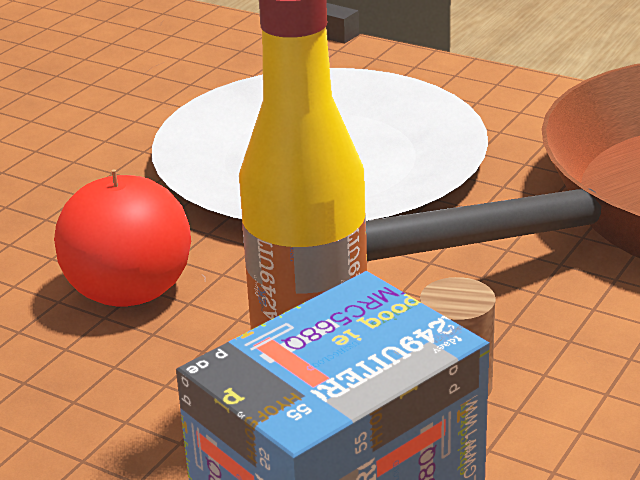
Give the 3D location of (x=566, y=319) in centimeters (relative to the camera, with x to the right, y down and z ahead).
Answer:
(14.0, 4.5, 78.8)

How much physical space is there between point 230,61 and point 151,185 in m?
0.33

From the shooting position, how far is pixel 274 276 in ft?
2.17

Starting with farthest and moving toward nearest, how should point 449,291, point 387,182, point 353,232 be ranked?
point 387,182 > point 449,291 > point 353,232

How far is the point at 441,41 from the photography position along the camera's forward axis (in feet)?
8.80

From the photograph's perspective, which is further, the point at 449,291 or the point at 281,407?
the point at 449,291

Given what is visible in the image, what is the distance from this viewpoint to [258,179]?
0.64m

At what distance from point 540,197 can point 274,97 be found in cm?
23.5

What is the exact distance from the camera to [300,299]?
0.66 m

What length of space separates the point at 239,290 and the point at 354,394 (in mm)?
352

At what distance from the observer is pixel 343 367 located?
494 millimetres

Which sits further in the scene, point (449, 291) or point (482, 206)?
point (482, 206)

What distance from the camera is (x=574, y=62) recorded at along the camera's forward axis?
2.68 metres

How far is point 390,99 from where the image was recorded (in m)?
1.01

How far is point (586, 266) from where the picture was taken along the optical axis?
834 millimetres

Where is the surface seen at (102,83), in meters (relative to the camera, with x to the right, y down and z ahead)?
(-0.169, -0.122, 1.080)

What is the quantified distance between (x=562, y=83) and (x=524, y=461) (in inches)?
17.12
